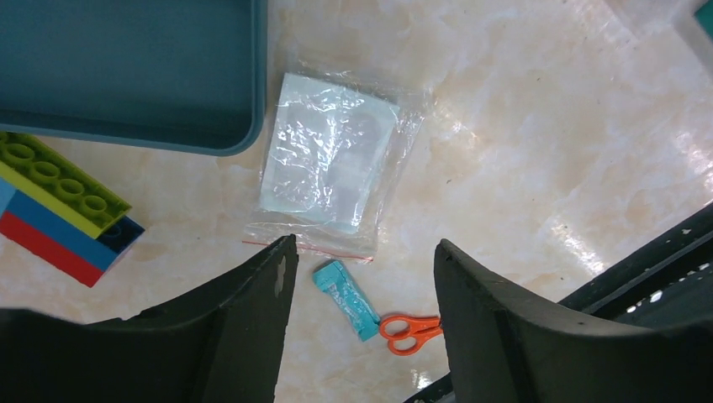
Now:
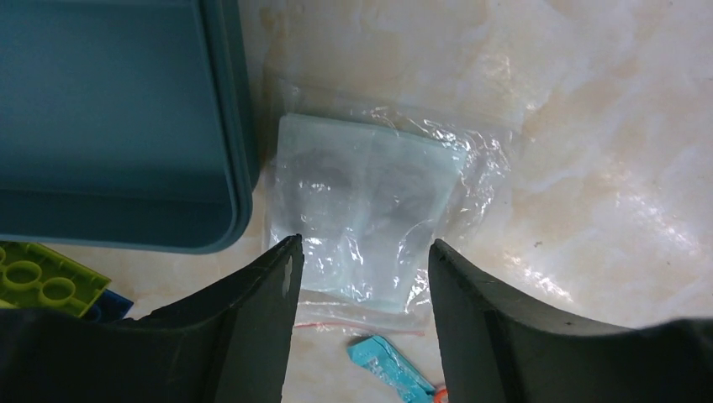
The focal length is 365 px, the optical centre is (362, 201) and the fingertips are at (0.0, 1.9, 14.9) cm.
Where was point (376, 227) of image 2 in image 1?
[340, 160]
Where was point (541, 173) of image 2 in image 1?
[447, 126]
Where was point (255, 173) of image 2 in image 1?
[266, 105]
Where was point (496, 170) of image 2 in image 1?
[418, 123]
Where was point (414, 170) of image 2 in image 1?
[367, 116]
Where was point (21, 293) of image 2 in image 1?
[68, 201]
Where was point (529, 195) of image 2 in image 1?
[440, 142]
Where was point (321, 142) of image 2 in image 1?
[309, 93]
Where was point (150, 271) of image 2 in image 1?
[167, 199]
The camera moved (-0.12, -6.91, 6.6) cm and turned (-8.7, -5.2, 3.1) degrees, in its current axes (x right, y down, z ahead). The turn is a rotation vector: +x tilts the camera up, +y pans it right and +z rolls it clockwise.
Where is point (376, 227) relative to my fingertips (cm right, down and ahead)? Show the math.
In image 1: (340, 160)
Lens distortion: small
Corrected for the turn = (340, 160) rotated by (8.7, 5.2, -3.1) degrees = (369, 103)
Parallax in y = 103 - 227 = -124 px
Pixels from centre = 103 - 201 = -98 px
Depth = (focal length * move down - pixels from centre * move ahead) / parallax = (365 * (-6.91) - (-98) * 6.6) / (-124) = (-2522.15 - (-646.8)) / (-124) = -1875.35 / (-124) = 15.1 cm
Right of the camera = (x - centre x) * depth / focal length = (376 - 362) * 15.1 / 365 = 0.6 cm
Down from the camera = (y - centre y) * depth / focal length = (227 - 201) * 15.1 / 365 = 1.1 cm
Offset = (right, down, depth) - fingertips = (0.6, 1.1, 15.1) - (0.0, 1.9, 14.9) = (0.6, -0.8, 0.2) cm
Is that point where the fingertips would close? maybe
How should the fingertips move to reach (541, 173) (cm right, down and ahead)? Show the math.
In image 1: (447, 126)
Lens distortion: small
Corrected for the turn = (447, 126) rotated by (8.7, 5.2, -3.1) degrees = (482, 57)
Parallax in y = 57 - 173 = -116 px
Pixels from centre = 57 - 201 = -144 px
Depth = (focal length * move down - pixels from centre * move ahead) / parallax = (365 * (-6.91) - (-144) * 6.6) / (-116) = (-2522.15 - (-950.4)) / (-116) = -1571.75 / (-116) = 13.5 cm
Right of the camera = (x - centre x) * depth / focal length = (541 - 362) * 13.5 / 365 = 6.6 cm
Down from the camera = (y - centre y) * depth / focal length = (173 - 201) * 13.5 / 365 = -1.0 cm
Offset = (right, down, depth) - fingertips = (6.6, -1.0, 13.5) - (0.0, 1.9, 14.9) = (6.6, -2.9, -1.4) cm
Is that point where the fingertips would close? no
